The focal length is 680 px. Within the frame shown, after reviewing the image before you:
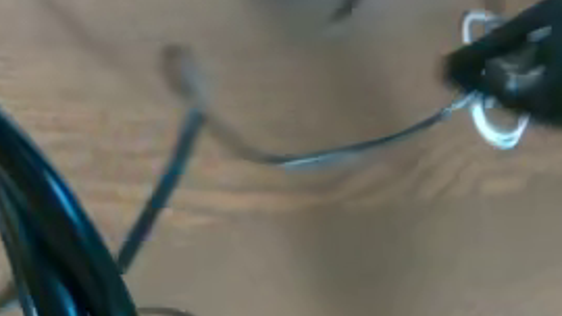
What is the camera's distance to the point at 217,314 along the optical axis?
0.491m

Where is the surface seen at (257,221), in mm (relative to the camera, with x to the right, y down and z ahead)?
(-20, 51, 539)

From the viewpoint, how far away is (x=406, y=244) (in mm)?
666

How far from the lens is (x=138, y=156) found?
0.474m

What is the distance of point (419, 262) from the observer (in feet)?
2.205

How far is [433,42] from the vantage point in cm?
78.2

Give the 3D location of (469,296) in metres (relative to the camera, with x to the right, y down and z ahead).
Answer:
(0.186, 0.141, 0.718)

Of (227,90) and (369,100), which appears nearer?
(227,90)

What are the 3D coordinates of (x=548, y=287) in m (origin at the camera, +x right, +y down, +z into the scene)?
(0.302, 0.152, 0.833)

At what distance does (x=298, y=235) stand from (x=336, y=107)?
0.136 meters

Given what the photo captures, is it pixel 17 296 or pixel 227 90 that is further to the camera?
pixel 227 90

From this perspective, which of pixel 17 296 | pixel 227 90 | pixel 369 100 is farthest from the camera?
pixel 369 100

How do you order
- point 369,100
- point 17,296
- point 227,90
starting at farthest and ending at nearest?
point 369,100 > point 227,90 > point 17,296

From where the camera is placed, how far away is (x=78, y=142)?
0.442 metres

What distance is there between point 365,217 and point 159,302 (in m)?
0.241

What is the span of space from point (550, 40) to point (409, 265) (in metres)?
0.357

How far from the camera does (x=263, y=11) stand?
23.71 inches

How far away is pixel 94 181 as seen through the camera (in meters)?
0.444

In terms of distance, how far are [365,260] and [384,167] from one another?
0.324 ft

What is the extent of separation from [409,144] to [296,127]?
6.17 inches

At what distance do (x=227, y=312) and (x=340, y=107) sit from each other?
235mm

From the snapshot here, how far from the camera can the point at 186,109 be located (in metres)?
0.516
